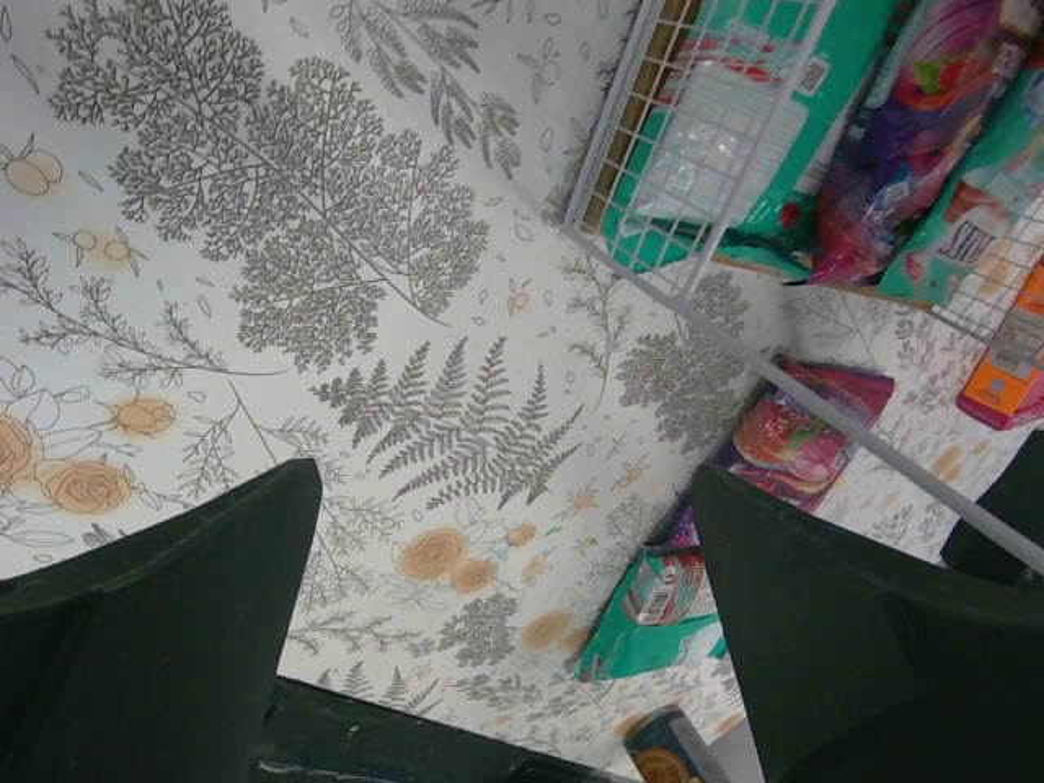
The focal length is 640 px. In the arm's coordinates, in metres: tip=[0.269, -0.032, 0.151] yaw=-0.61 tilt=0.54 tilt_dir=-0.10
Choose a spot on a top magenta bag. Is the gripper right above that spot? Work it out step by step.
Top magenta bag: pixel (958, 53)
Where the gripper would land: (346, 264)
Offset right in the picture ~ 0.216 m
Offset up in the picture ~ 0.070 m
Picture right, in the arm's axes = (cos(yaw), sin(yaw)) = (cos(-0.61), sin(-0.61)) = (0.820, -0.573)
Picture up, in the arm's axes = (-sin(yaw), cos(yaw)) = (0.573, 0.820)
Move = offset right * picture right + offset up * picture up = 0.216 * (0.820, -0.573) + 0.070 * (0.573, 0.820) = (0.217, -0.066) m
Target = tip + move = (0.269, -0.032) + (0.217, -0.066) = (0.486, -0.098) m
Distance to move = sqrt(0.217**2 + (-0.066)**2) = 0.227 m
Lined up (within 0.02 m)? 0.227 >= 0.02, so no
